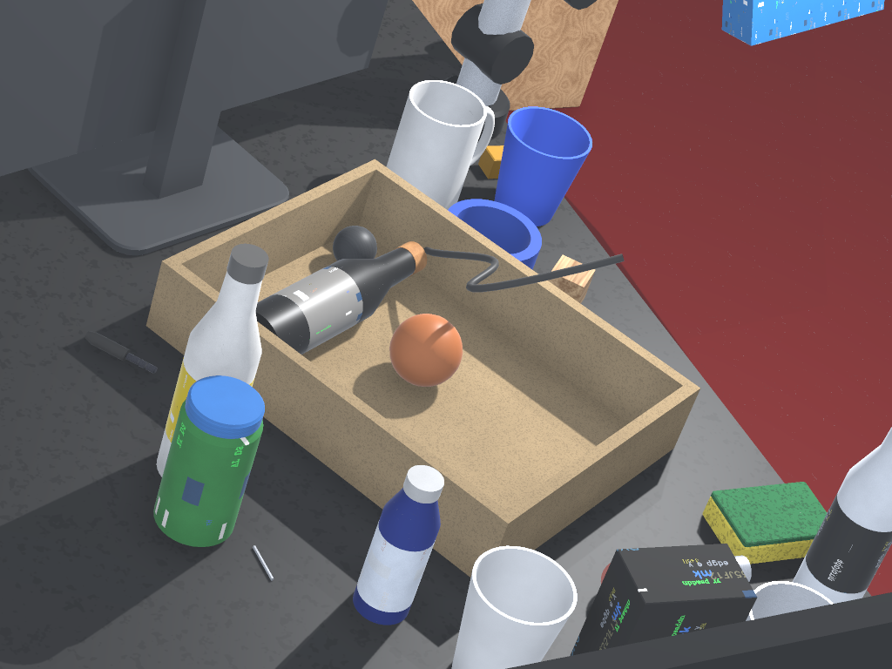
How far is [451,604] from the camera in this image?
1.920 meters

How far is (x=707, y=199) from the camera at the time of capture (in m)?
3.852

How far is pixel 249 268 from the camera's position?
1815mm

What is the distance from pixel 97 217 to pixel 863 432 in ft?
5.316

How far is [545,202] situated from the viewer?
2358 mm

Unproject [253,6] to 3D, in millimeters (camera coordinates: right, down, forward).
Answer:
(-182, -309, 2193)

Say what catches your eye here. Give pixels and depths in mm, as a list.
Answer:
- sponge (766, 520): 2068 mm
- jar (209, 461): 1827 mm

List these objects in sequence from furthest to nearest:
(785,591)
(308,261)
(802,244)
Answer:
1. (802,244)
2. (308,261)
3. (785,591)

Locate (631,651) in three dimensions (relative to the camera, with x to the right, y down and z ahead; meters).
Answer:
(0.096, 0.165, 1.208)

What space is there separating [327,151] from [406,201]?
179mm

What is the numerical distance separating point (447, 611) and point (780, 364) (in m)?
1.719

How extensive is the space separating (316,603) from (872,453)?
483mm

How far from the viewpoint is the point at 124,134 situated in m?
2.173

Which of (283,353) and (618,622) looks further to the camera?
(283,353)

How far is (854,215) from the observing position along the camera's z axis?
3.939 meters

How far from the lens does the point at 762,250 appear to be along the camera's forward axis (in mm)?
3778

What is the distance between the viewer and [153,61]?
2138 millimetres

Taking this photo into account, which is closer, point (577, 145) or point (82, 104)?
point (82, 104)
